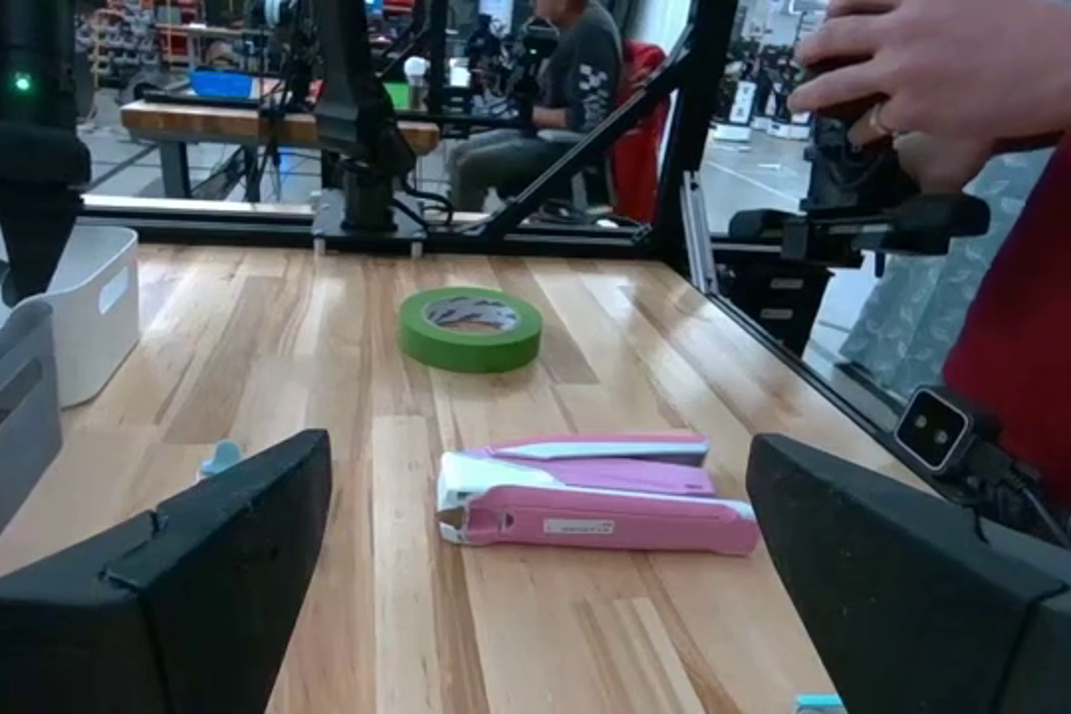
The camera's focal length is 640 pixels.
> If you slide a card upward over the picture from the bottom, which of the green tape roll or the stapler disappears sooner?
The stapler
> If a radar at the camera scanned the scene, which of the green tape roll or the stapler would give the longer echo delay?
The green tape roll
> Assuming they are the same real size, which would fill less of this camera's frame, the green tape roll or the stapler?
The green tape roll
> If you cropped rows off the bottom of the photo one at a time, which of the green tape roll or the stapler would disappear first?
The stapler
